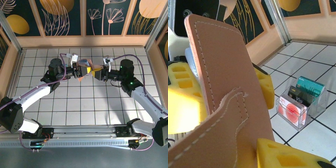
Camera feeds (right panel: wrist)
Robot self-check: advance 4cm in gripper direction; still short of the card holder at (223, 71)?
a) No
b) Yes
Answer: a
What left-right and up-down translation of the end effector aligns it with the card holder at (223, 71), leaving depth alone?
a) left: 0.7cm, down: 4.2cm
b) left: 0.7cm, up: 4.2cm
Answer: b
